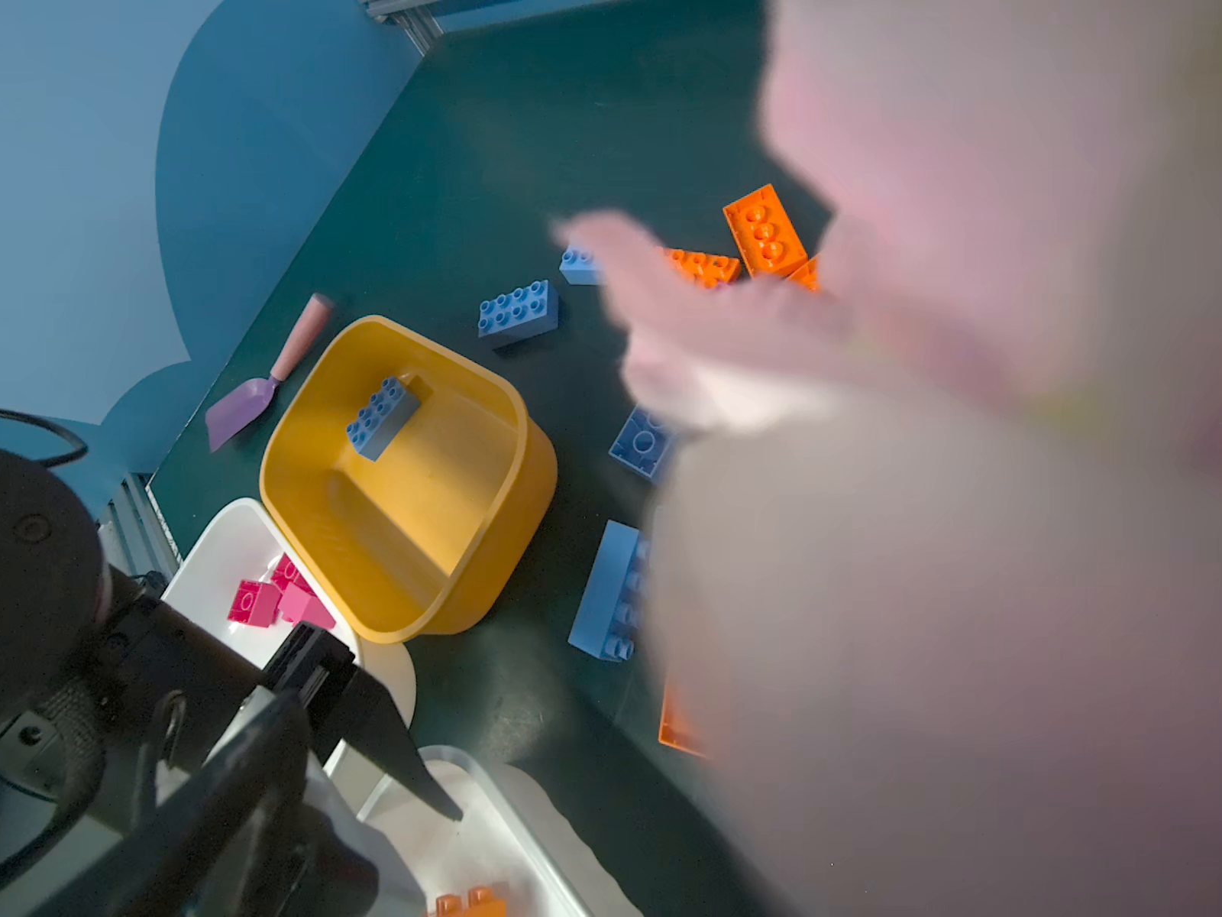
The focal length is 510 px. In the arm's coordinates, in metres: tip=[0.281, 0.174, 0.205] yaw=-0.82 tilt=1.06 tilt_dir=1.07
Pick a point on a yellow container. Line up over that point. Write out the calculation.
Yellow container: at (499, 444)
Where the gripper would land: (731, 724)
Error right in the picture ≈ -0.134 m
Error up in the picture ≈ 0.172 m
Picture right, in the arm's axes = (cos(yaw), sin(yaw)) = (cos(-0.82), sin(-0.82)) = (0.682, -0.731)
Picture up, in the arm's axes = (-sin(yaw), cos(yaw)) = (0.731, 0.682)
Move = error right × picture right + error up × picture up = -0.134 × (0.682, -0.731) + 0.172 × (0.731, 0.682) = (0.034, 0.215) m
New position = tip + move = (0.281, 0.174) + (0.034, 0.215) = (0.315, 0.389) m
Length of the move = √(0.034² + 0.215²) = 0.218 m
Lined up already (within 0.02 m)? 0.218 ≥ 0.02, so no
